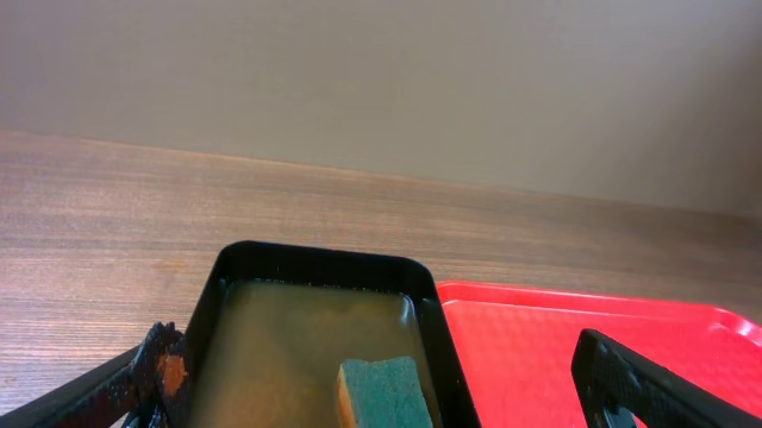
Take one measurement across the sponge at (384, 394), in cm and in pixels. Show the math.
Physical size ≈ 5.4 cm
Endpoints: (338, 397), (421, 392)
Size in the image = sqrt((421 - 338)^2 + (397 - 392)^2) = 83 px
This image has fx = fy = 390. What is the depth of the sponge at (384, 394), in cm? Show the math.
Distance = focal length * physical size / size in the image = 390 * 5.4 / 83 = 25.4 cm
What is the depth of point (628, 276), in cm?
51.1
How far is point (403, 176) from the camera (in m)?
0.643
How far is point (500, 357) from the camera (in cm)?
33.4
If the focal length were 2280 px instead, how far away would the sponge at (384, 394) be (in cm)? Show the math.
Distance = focal length * physical size / size in the image = 2280 * 5.4 / 83 = 148.3 cm
